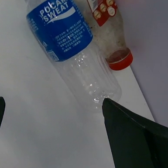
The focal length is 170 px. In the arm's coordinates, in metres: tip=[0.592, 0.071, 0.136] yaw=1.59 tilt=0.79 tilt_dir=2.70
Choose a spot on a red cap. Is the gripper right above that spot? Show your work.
Red cap: pixel (121, 62)
Spot straight below the gripper: (25, 80)
Error right in the picture ≈ 0.134 m
Error up in the picture ≈ 0.024 m
Picture right, in the arm's axes = (cos(yaw), sin(yaw)) = (cos(1.59), sin(1.59)) = (-0.019, 1.000)
Picture up, in the arm's axes = (-sin(yaw), cos(yaw)) = (-1.000, -0.019)
Move = error right × picture right + error up × picture up = 0.134 × (-0.019, 1.000) + 0.024 × (-1.000, -0.019) = (-0.027, 0.134) m
Goal = tip + move = (0.592, 0.071) + (-0.027, 0.134) = (0.565, 0.205) m
Distance to move = √((-0.027)² + 0.134²) = 0.137 m
Lined up (within 0.02 m)? 0.137 ≥ 0.02, so no
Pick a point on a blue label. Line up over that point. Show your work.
Blue label: pixel (63, 35)
Spot straight below the gripper: (25, 80)
Error right in the picture ≈ 0.029 m
Error up in the picture ≈ 0.058 m
Picture right, in the arm's axes = (cos(yaw), sin(yaw)) = (cos(1.59), sin(1.59)) = (-0.019, 1.000)
Picture up, in the arm's axes = (-sin(yaw), cos(yaw)) = (-1.000, -0.019)
Move = error right × picture right + error up × picture up = 0.029 × (-0.019, 1.000) + 0.058 × (-1.000, -0.019) = (-0.059, 0.028) m
Goal = tip + move = (0.592, 0.071) + (-0.059, 0.028) = (0.533, 0.099) m
Distance to move = √((-0.059)² + 0.028²) = 0.065 m
Already lined up (within 0.02 m)? 0.065 ≥ 0.02, so no
